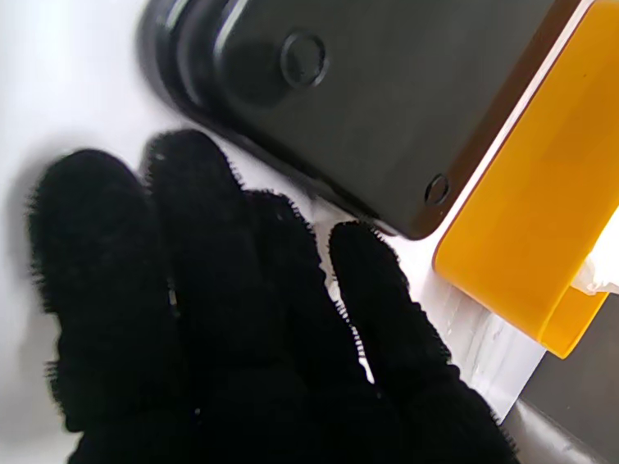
Operator: The surface at column 90, row 340 and the surface at column 405, row 79: which of them is farther from the lens?
Robot: The surface at column 405, row 79 is farther.
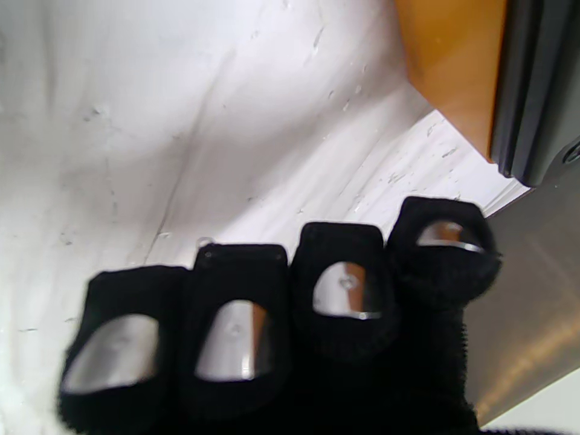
Operator: The surface at column 438, row 183 and the surface at column 296, row 103: which of them is farther from the lens?
Robot: The surface at column 438, row 183 is farther.
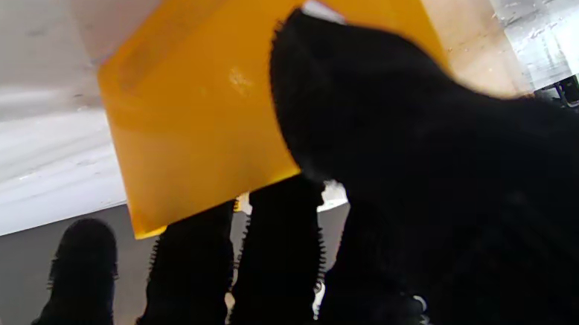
Operator: The surface at column 52, row 67 and the surface at column 95, row 163: which of them is farther from the lens?
Robot: The surface at column 95, row 163 is farther.
